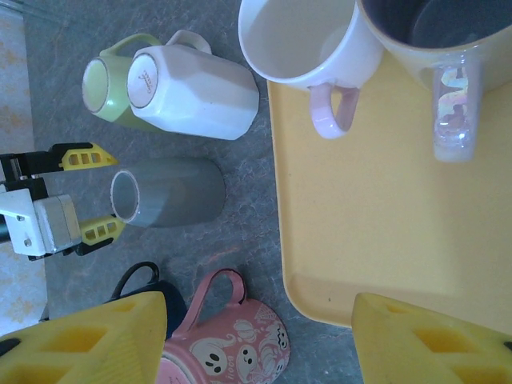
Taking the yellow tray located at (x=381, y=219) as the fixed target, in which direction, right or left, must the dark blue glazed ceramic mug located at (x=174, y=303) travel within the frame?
Right.
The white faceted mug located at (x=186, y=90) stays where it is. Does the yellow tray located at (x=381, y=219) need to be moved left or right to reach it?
Left.
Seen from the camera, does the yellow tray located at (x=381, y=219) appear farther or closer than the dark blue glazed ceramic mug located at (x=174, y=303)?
Closer.
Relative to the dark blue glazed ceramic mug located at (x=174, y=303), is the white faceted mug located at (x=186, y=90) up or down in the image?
Up.
